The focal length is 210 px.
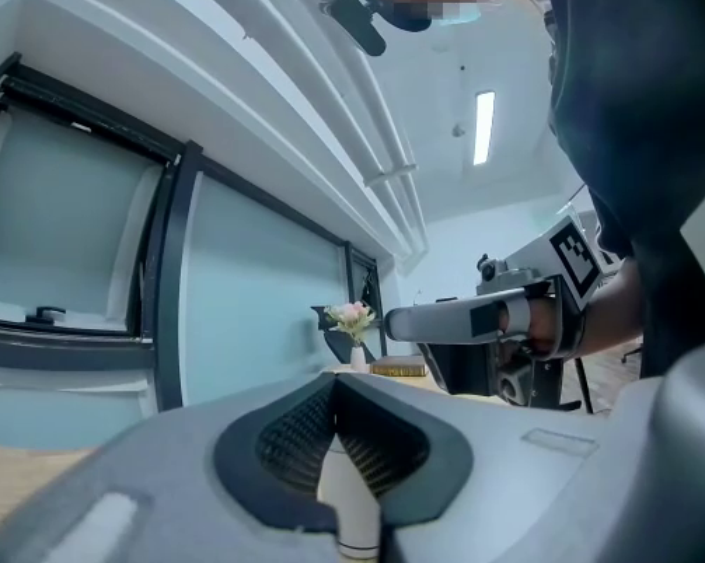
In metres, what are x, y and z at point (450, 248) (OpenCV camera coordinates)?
(1.707, -0.560, 3.512)

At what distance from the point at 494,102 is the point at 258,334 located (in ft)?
9.461

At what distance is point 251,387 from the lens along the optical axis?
0.964 m

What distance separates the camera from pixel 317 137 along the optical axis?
1.111m

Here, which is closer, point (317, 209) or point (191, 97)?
point (191, 97)

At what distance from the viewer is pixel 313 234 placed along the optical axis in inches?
70.55

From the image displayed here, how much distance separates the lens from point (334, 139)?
45.35 inches

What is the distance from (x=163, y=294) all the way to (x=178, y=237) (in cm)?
23.2

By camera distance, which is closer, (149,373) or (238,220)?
(149,373)

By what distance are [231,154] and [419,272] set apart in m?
3.384

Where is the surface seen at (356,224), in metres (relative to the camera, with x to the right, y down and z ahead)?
(0.042, -0.510, 1.856)

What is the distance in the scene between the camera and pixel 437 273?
355.5 centimetres

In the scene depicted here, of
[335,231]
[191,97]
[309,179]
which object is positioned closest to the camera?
[191,97]

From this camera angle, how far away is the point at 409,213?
7.471 ft

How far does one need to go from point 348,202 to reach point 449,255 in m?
2.430

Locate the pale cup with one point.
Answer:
(349,506)

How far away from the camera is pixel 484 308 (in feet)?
0.364

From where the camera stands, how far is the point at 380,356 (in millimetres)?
2852
